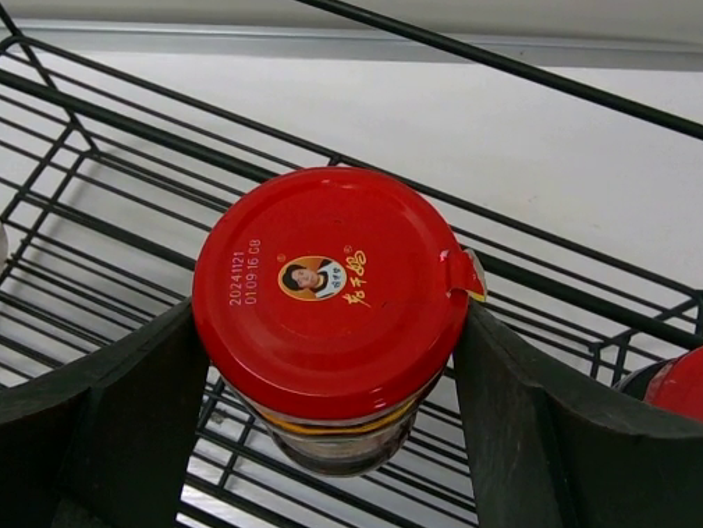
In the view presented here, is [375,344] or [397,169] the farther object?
[397,169]

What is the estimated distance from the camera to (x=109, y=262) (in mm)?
418

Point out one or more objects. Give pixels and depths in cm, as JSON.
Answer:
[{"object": "jar", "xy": [333, 287], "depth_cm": 12.8}]

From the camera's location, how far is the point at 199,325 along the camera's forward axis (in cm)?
12.7

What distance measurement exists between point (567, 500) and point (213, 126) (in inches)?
17.68

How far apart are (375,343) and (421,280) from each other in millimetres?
19

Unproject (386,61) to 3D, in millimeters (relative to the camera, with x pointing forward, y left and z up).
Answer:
(499, -32, 187)

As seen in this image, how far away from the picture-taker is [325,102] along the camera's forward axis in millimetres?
478

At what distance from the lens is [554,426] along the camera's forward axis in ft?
0.240

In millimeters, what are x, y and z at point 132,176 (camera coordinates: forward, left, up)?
(443, 179, 72)

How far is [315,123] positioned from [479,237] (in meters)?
0.171

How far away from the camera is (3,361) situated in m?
0.388

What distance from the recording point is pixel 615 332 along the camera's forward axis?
41.6 centimetres

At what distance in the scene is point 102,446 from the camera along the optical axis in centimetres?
8.5

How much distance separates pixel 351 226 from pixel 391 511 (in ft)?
0.950

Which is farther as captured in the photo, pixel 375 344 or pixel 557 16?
pixel 557 16

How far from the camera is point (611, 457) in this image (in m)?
0.056

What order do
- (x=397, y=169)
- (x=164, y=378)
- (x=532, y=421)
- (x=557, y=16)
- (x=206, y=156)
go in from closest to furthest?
(x=532, y=421) → (x=164, y=378) → (x=206, y=156) → (x=397, y=169) → (x=557, y=16)
